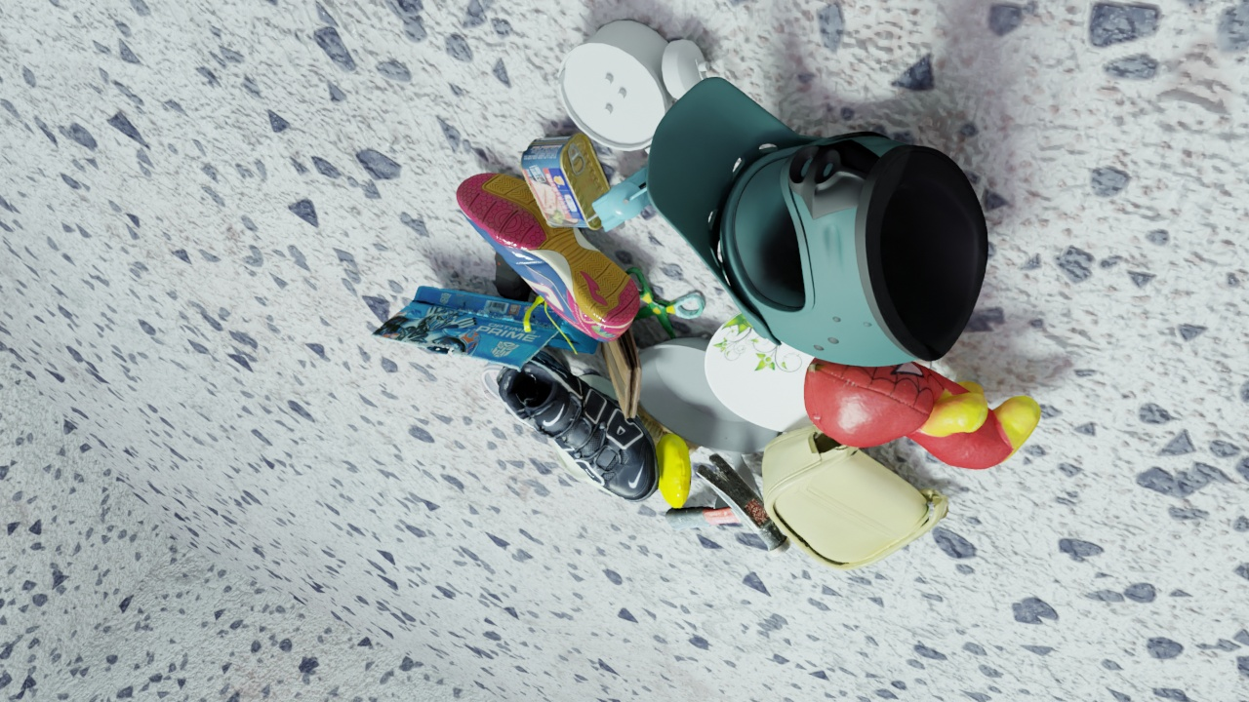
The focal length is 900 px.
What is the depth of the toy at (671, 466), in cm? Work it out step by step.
Edges: (671, 433), (675, 508)
Real span ≈ 9.6 cm
Span in pixels = √((675 - 671)² + (508 - 433)²) = 75 px
Distance from the camera = focal length × real span / span in pixels = 900 × 9.6 / 75 = 115.2 cm
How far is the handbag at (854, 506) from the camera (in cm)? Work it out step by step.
Edges: (764, 451), (921, 537)
Real span ≈ 21.0 cm
Span in pixels = √((921 - 764)² + (537 - 451)²) = 179 px
Distance from the camera = focal length × real span / span in pixels = 900 × 21.0 / 179 = 105.6 cm
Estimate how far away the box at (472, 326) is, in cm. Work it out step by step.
Edges: (392, 316), (597, 349)
Real span ≈ 26.0 cm
Span in pixels = √((597 - 392)² + (349 - 316)²) = 208 px
Distance from the camera = focal length × real span / span in pixels = 900 × 26.0 / 208 = 112.5 cm
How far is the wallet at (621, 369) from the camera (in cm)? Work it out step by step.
Edges: (614, 339), (637, 415)
Real span ≈ 9.5 cm
Span in pixels = √((637 - 614)² + (415 - 339)²) = 79 px
Distance from the camera = focal length × real span / span in pixels = 900 × 9.5 / 79 = 108.2 cm
